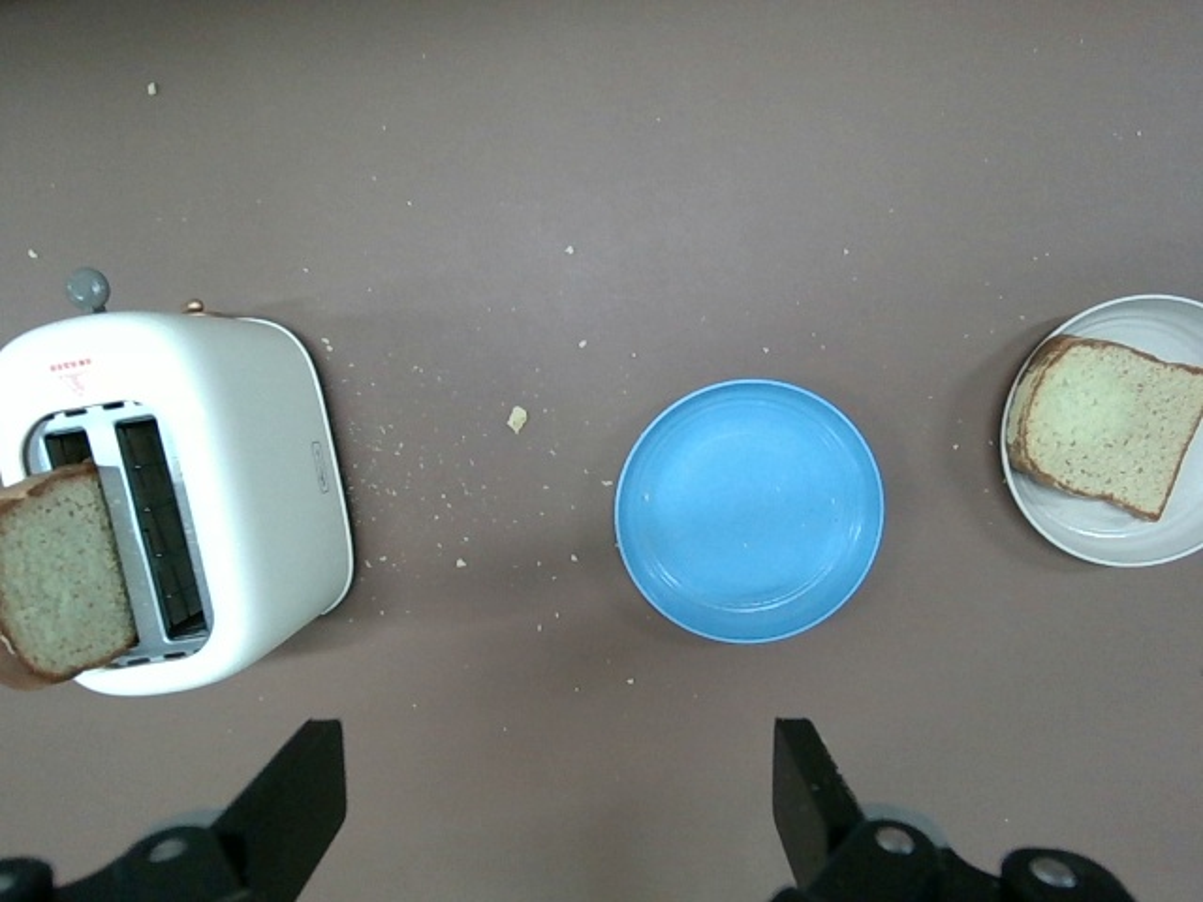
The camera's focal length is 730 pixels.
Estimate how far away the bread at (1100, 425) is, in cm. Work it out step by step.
Physical span ≈ 10.9 cm
Edge pixels: (1075, 495), (1128, 348)
Apparent span = sqrt((1128 - 1075)^2 + (495 - 348)^2) = 156 px
Depth = focal length * physical span / apparent span = 730 * 10.9 / 156 = 51.0 cm
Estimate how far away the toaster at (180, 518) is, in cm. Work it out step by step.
Physical span ≈ 21.2 cm
Edge pixels: (133, 313), (217, 679)
Apparent span = sqrt((217 - 133)^2 + (679 - 313)^2) = 376 px
Depth = focal length * physical span / apparent span = 730 * 21.2 / 376 = 41.2 cm
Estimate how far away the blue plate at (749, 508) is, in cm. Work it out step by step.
Physical span ≈ 19.8 cm
Edge pixels: (615, 511), (882, 511)
Apparent span = 882 - 615 = 267 px
Depth = focal length * physical span / apparent span = 730 * 19.8 / 267 = 54.1 cm
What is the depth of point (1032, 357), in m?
0.521
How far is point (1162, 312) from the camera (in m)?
0.528
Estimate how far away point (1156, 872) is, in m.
0.587
